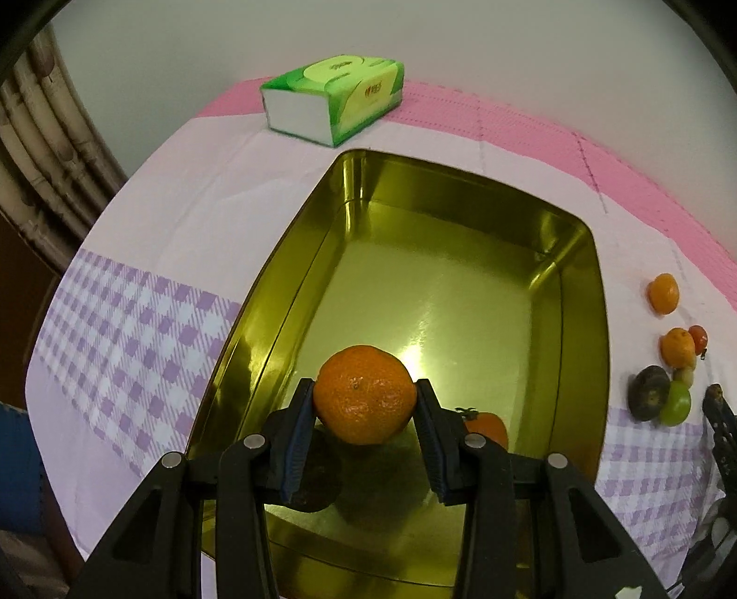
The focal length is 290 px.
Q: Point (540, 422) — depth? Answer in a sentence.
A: That's 13.9 centimetres.
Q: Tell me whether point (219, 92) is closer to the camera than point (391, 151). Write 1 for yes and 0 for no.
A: 0
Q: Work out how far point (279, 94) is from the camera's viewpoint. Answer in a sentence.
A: Point (279, 94) sits about 22.1 centimetres away.
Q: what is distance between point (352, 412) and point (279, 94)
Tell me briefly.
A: About 28.4 centimetres apart.
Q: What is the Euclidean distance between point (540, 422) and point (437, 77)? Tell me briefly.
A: Estimated: 44.1 centimetres.
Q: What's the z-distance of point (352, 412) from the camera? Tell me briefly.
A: Close to 9.7 centimetres.
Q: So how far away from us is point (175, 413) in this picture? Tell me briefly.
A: Roughly 13.8 centimetres.
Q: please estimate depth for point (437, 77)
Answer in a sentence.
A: I'd estimate 32.3 centimetres.
